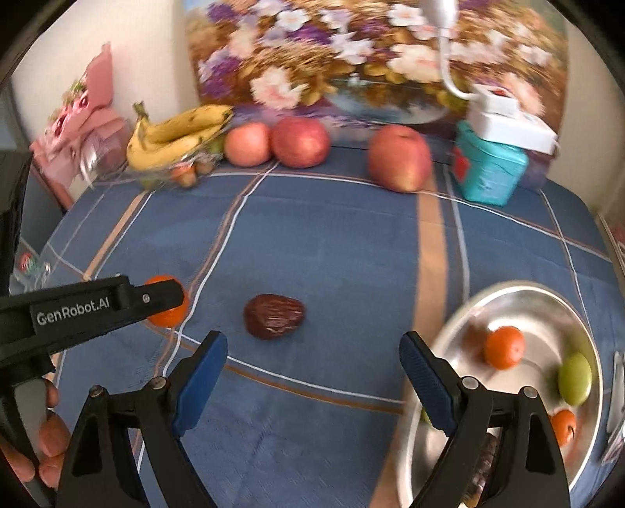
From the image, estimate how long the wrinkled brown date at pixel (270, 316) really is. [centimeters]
I'd say 4.4 centimeters.
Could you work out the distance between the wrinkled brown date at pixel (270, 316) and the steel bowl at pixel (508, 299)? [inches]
About 7.5 inches apart.
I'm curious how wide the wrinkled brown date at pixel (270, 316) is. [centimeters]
That'd be about 3.1 centimeters.
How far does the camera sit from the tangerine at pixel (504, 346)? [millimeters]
Somewhere near 125 millimeters.
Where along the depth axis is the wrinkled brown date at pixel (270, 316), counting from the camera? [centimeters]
Looks like 16.4 centimeters.
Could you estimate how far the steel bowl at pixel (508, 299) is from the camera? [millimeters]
About 144 millimeters.
